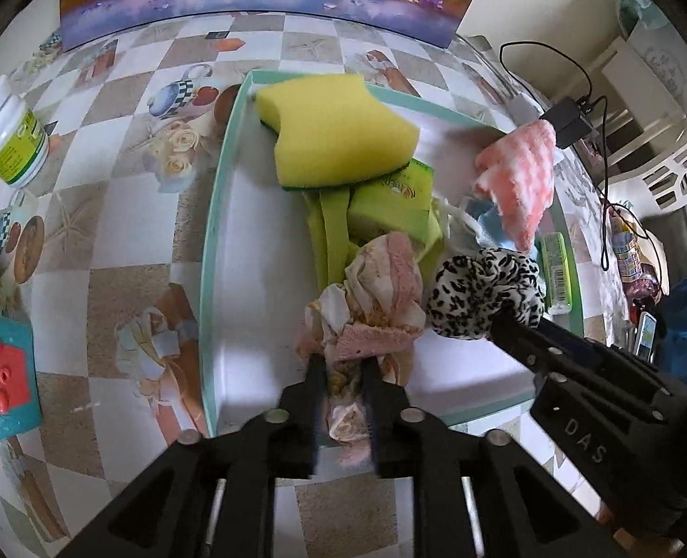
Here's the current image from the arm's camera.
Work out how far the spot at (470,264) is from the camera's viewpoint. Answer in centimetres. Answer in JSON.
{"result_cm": 15.2}

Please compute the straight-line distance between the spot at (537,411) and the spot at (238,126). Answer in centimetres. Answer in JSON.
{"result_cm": 21.7}

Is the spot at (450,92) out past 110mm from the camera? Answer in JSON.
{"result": true}

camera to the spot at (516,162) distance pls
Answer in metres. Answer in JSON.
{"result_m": 0.160}

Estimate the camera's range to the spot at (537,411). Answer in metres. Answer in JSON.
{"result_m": 0.076}

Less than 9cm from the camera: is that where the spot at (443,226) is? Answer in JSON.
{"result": false}

